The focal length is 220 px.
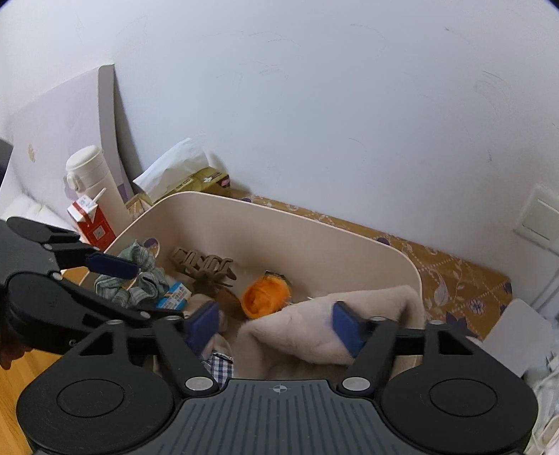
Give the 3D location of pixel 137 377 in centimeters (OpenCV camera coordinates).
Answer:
(-4.4, 4.5, 4.5)

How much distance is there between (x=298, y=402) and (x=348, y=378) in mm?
18

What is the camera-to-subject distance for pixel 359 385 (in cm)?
4.9

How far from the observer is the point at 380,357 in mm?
62

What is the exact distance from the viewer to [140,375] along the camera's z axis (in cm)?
4.7

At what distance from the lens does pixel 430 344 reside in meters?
0.062

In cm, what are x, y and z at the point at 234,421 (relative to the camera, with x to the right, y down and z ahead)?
(-1.1, 4.7, 3.7)

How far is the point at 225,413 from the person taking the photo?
0.040m

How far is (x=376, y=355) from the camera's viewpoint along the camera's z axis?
63 mm

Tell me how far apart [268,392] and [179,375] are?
0.028 meters

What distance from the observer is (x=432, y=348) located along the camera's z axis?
60mm

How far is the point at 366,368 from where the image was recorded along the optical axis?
5.7cm

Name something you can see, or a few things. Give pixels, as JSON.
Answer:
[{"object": "gold patterned cloth", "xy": [442, 265]}, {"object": "fluffy beige garment", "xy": [317, 333]}, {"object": "white flask", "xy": [93, 180]}]
